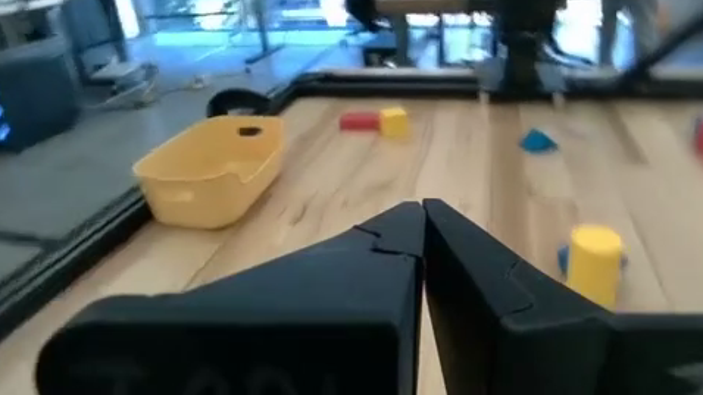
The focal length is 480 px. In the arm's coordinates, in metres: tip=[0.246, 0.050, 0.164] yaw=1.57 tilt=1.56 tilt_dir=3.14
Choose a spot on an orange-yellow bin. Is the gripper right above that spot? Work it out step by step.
Orange-yellow bin: pixel (200, 190)
Going straight down, the gripper lands: below the image
Offset right in the image ≈ -0.169 m
Offset up in the image ≈ 0.282 m
Image right, in the arm's axes = (cos(yaw), sin(yaw)) = (cos(1.57), sin(1.57)) = (0.001, 1.000)
Image up, in the arm's axes = (-sin(yaw), cos(yaw)) = (-1.000, 0.001)
Move = offset right · image right + offset up · image up = -0.169 · (0.001, 1.000) + 0.282 · (-1.000, 0.001) = (-0.282, -0.169) m
Goal = tip + move = (0.246, 0.050) + (-0.282, -0.169) = (-0.036, -0.119) m
Length of the move = √((-0.282)² + (-0.169)²) = 0.329 m
Lined up (within 0.02 m)? 0.329 ≥ 0.02, so no
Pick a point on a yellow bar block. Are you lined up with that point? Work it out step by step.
Yellow bar block: pixel (596, 248)
Going straight down, the gripper lands: below the image
Offset right in the image ≈ 0.121 m
Offset up in the image ≈ 0.151 m
Image right, in the arm's axes = (cos(yaw), sin(yaw)) = (cos(1.57), sin(1.57)) = (0.001, 1.000)
Image up, in the arm's axes = (-sin(yaw), cos(yaw)) = (-1.000, 0.001)
Move = offset right · image right + offset up · image up = 0.121 · (0.001, 1.000) + 0.151 · (-1.000, 0.001) = (-0.151, 0.121) m
Goal = tip + move = (0.246, 0.050) + (-0.151, 0.121) = (0.095, 0.171) m
Length of the move = √((-0.151)² + 0.121²) = 0.193 m
Lined up (within 0.02 m)? 0.193 ≥ 0.02, so no
